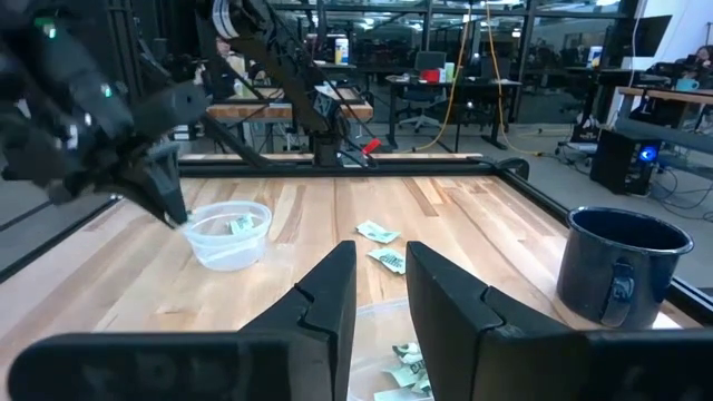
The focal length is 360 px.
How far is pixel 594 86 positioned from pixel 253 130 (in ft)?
11.166

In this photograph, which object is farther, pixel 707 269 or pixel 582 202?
pixel 582 202

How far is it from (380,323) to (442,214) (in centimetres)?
28.2

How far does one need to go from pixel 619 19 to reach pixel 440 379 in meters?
4.710

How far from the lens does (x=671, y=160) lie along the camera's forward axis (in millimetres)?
3033

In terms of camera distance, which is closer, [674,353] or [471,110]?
[674,353]

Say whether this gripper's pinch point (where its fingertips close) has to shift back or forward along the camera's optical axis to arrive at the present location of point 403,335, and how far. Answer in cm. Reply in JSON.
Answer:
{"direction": "forward", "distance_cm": 22.4}

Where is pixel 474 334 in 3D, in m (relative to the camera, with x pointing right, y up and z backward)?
(0.021, -0.024, -0.064)

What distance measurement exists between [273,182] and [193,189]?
148mm

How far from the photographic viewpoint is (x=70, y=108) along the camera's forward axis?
284mm

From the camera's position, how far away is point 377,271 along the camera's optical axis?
430 mm

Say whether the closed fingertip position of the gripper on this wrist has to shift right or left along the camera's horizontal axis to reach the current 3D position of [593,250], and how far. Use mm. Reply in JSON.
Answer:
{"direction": "right", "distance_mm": 212}

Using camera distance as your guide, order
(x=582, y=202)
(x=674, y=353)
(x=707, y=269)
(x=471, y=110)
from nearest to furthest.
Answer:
1. (x=674, y=353)
2. (x=707, y=269)
3. (x=582, y=202)
4. (x=471, y=110)

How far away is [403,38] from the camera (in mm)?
3933

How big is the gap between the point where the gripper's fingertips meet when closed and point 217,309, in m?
0.308

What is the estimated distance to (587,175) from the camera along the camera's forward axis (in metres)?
3.349

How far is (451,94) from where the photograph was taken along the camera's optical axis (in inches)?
137.42

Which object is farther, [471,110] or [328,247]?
[471,110]

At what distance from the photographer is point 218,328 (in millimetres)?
338

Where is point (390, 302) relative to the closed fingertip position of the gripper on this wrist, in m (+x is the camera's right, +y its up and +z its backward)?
(0.027, -0.088, -0.268)

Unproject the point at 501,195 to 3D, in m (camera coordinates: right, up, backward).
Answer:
(0.275, 0.008, -0.677)

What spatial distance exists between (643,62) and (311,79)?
13.481 feet

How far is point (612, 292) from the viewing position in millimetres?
328

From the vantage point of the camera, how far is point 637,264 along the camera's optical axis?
0.315 meters

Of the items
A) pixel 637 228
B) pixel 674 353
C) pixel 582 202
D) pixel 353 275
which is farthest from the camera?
pixel 582 202

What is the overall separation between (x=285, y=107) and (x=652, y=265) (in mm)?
1528

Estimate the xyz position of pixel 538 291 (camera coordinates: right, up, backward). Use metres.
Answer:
(0.203, -0.101, -0.398)
